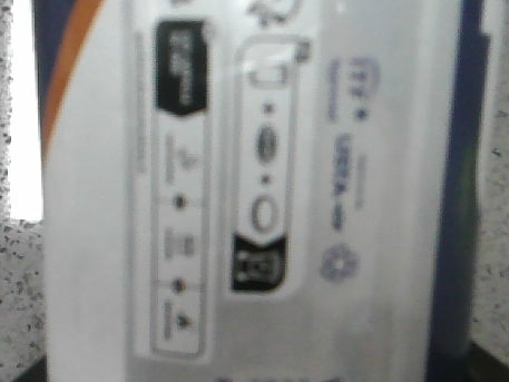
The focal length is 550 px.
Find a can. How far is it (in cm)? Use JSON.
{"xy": [265, 118], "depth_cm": 6.5}
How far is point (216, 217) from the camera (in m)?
0.07
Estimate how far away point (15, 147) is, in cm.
17.0
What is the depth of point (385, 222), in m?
0.07
